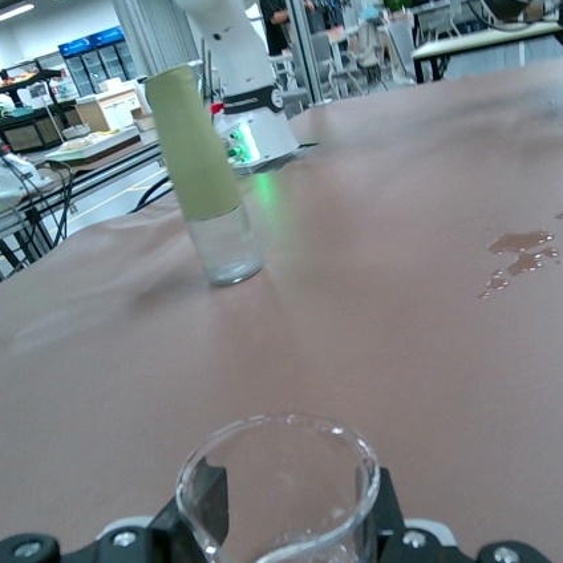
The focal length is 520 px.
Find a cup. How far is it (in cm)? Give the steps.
Pixel: (294, 561)
Opposite edges: (183, 519), (365, 519)
Span in the image = 365 - 183 = 182 px
Actual span: about 4.5 cm
Depth = focal length * actual span / span in the image = 520 * 4.5 / 182 = 12.9 cm
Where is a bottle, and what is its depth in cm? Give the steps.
Pixel: (202, 175)
Opposite edges: (166, 70), (239, 281)
Span in the image = sqrt((239 - 166)^2 + (281 - 70)^2) = 223 px
Actual span: about 23.2 cm
Depth = focal length * actual span / span in the image = 520 * 23.2 / 223 = 54.1 cm
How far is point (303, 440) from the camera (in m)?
0.154
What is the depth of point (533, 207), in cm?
59.3
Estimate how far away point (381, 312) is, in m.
0.471
